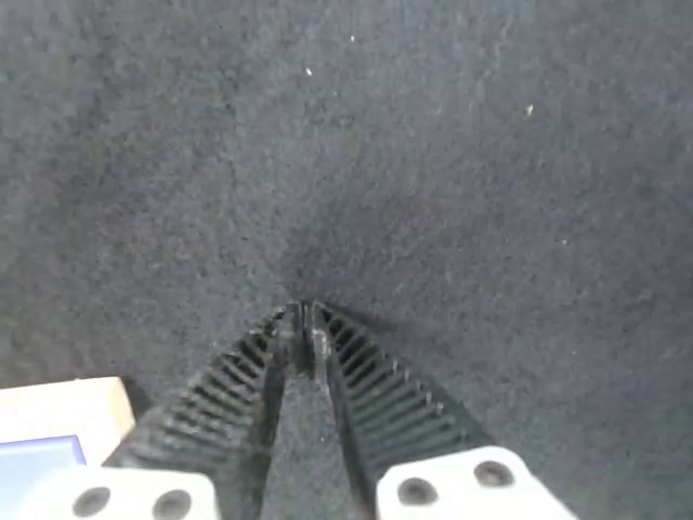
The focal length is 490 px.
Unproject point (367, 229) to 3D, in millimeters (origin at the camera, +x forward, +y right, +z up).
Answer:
(116, 7, 6)

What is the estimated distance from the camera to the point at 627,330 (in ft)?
0.392

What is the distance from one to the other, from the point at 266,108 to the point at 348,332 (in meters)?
0.053

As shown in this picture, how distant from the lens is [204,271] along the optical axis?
0.121 metres

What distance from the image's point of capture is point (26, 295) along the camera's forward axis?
0.124m

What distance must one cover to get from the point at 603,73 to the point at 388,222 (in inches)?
2.20

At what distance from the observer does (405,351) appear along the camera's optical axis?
4.86 inches

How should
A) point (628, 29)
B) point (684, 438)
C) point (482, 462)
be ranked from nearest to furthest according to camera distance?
point (482, 462), point (628, 29), point (684, 438)

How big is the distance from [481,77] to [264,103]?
0.157 feet

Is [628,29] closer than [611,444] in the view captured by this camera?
Yes

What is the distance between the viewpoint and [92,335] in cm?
12.6

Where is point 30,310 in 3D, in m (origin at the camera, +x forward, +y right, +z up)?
(0.125, -0.078, -0.015)

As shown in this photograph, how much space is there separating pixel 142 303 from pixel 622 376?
121 mm

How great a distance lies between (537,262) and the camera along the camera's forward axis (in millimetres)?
116

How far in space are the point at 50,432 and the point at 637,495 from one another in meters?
0.155

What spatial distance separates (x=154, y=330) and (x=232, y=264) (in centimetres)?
2.7

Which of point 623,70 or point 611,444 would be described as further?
point 611,444

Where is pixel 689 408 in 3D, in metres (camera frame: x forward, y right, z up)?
(0.124, 0.088, -0.040)

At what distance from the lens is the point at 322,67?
0.108 meters

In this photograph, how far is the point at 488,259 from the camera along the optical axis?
11.7 centimetres

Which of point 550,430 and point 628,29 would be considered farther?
point 550,430

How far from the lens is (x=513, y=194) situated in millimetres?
113

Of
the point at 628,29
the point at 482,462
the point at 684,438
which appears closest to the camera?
the point at 482,462
